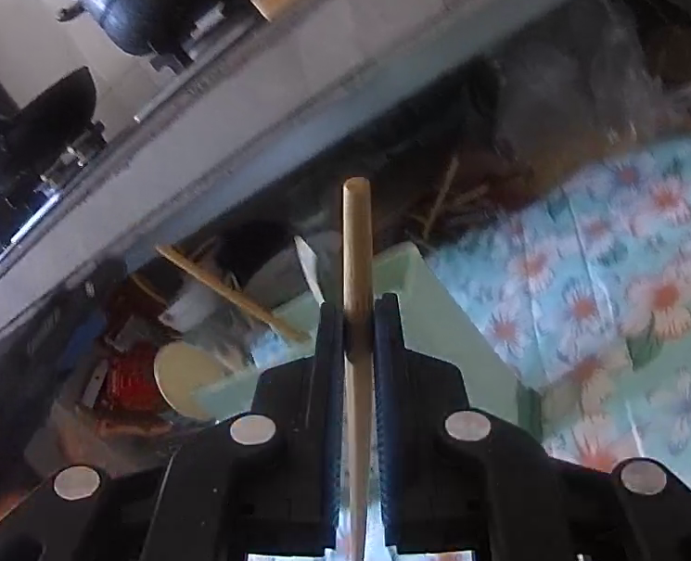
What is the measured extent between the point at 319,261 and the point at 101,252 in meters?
0.364

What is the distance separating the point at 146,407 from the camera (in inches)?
39.46

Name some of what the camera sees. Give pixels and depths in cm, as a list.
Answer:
- caddy (454, 319): 32.1 cm

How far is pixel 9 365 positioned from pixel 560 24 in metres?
0.616

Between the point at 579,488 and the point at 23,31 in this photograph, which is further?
the point at 23,31

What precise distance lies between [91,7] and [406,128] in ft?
1.647

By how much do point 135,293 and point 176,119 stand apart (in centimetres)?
80.4

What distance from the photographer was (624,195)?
1.433 ft

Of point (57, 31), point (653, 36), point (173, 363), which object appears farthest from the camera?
point (57, 31)

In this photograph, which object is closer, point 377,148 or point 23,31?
point 377,148

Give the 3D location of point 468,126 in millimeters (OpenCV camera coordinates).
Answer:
(198, -242, 871)

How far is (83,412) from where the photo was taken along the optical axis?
0.985m

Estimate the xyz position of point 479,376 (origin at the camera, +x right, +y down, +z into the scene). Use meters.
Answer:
(0.077, 0.057, 0.322)

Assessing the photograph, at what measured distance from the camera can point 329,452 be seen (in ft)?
0.284

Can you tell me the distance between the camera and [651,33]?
2.033 ft

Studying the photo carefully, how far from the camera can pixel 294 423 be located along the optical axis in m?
0.092

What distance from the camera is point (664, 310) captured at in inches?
12.75

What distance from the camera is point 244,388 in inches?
13.93
